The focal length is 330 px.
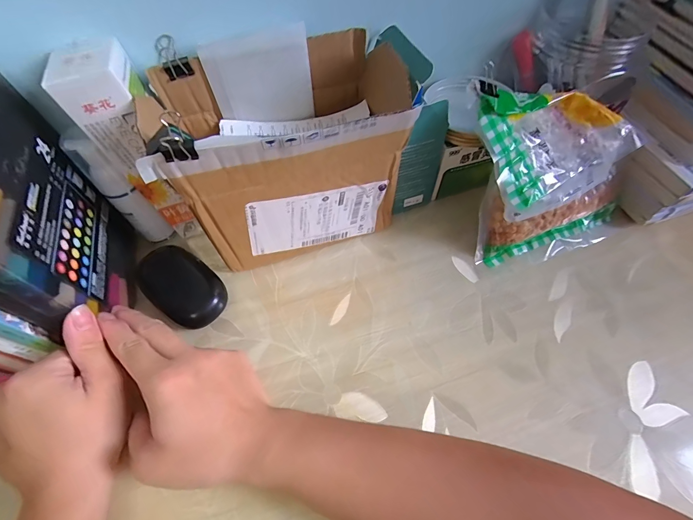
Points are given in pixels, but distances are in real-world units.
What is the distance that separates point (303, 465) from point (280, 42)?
0.303 meters

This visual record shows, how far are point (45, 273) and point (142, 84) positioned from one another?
15.6cm

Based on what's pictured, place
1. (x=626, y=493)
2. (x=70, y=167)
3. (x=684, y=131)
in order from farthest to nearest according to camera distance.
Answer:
(x=684, y=131) > (x=70, y=167) > (x=626, y=493)

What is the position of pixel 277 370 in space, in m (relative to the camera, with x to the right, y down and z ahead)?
(-0.061, 0.096, 0.291)

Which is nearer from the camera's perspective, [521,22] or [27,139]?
[27,139]

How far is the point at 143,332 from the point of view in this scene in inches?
10.01

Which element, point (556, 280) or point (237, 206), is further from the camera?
point (556, 280)

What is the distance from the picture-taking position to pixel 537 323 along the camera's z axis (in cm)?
30.4

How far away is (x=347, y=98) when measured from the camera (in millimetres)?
323

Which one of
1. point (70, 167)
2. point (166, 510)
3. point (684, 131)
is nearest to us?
point (166, 510)

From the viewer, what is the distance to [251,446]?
0.216m

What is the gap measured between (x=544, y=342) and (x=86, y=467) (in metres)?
0.361

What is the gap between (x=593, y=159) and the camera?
12.04 inches

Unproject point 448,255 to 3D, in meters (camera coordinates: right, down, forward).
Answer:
(0.105, -0.004, 0.343)

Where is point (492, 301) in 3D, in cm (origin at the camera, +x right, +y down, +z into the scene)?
(13.9, 3.9, 31.7)

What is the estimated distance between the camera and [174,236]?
361mm

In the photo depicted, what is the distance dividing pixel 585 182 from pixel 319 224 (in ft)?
0.847

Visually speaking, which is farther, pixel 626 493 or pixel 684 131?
pixel 684 131

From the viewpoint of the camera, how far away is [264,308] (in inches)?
12.62

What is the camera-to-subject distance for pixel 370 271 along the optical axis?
0.336m

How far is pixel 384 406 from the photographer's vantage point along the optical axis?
27.4 cm

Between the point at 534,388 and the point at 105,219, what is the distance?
409 mm

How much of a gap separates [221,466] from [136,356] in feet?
0.323
